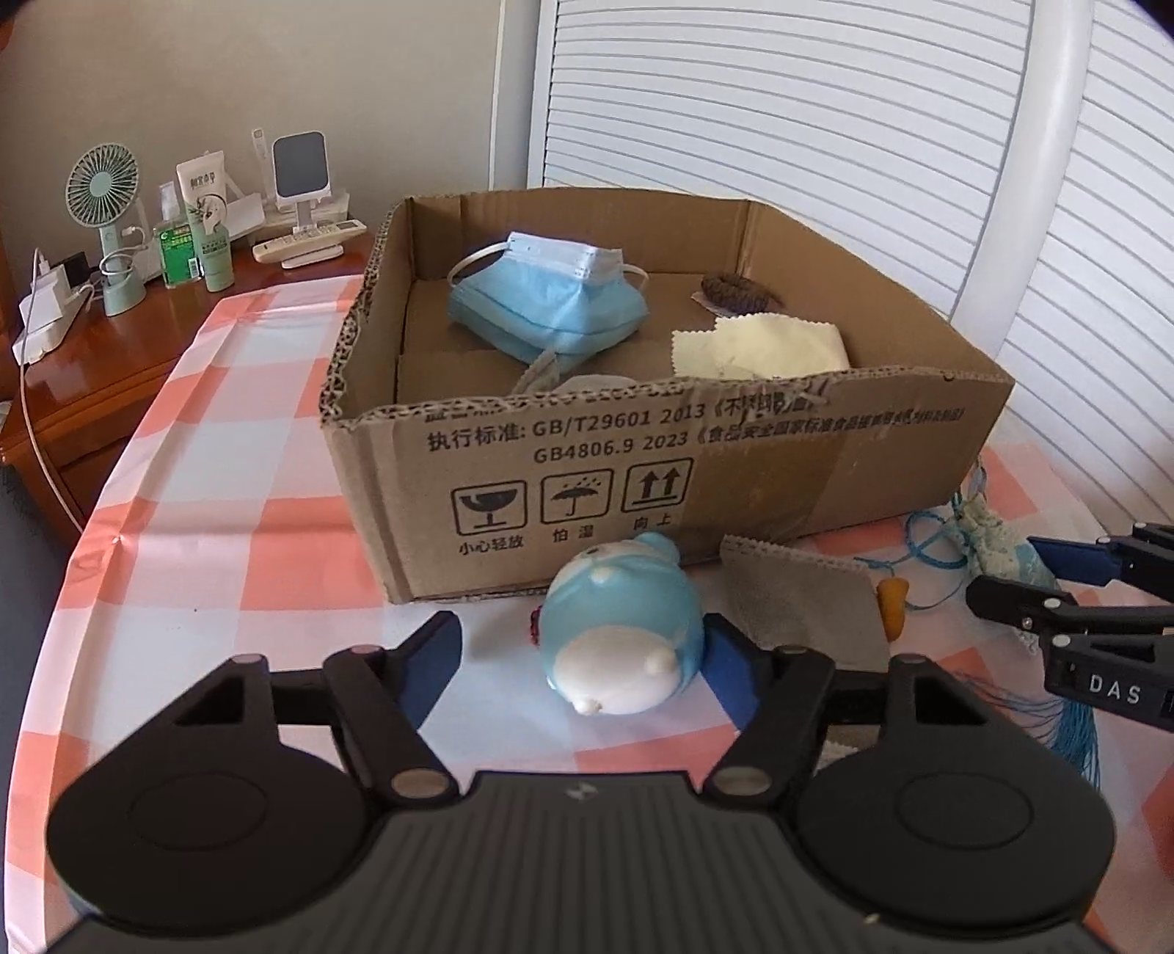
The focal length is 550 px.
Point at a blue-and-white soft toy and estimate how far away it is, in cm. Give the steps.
Location: (621, 634)
Edges: (540, 649), (701, 607)
Apparent size = sqrt((701 - 540)^2 + (649 - 607)^2) = 166 px
True size ≈ 3.9 cm
Distance from the camera = focal length * true size / apparent size = 550 * 3.9 / 166 = 12.9 cm
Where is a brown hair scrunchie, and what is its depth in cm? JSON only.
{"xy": [727, 289], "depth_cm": 30.2}
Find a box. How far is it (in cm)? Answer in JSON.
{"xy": [475, 488], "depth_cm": 13.9}
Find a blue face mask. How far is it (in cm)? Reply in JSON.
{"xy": [556, 296], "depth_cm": 21.9}
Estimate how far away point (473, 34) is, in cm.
63.2
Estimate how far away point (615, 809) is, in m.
0.054
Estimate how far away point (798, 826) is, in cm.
4.8
